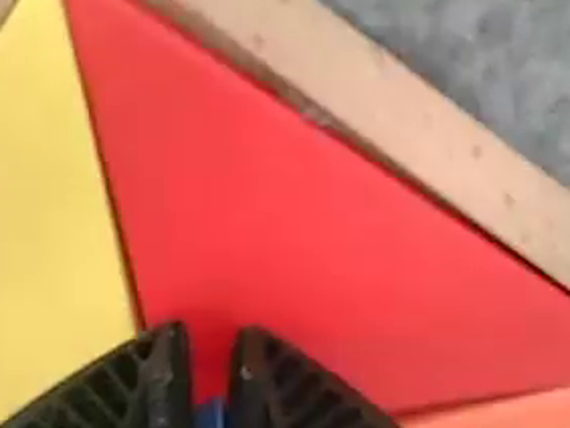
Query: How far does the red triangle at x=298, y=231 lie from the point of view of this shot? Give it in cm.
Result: Somewhere near 13.1 cm.
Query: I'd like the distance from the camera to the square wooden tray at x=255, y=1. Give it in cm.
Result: About 11.9 cm.
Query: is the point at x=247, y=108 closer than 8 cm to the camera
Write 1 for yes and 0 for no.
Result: 0
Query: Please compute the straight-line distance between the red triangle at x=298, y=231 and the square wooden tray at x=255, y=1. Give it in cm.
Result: It's about 3.3 cm.
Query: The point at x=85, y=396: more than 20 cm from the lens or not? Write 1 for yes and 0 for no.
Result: 0
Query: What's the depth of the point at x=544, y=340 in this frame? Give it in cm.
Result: Looks like 13.9 cm.
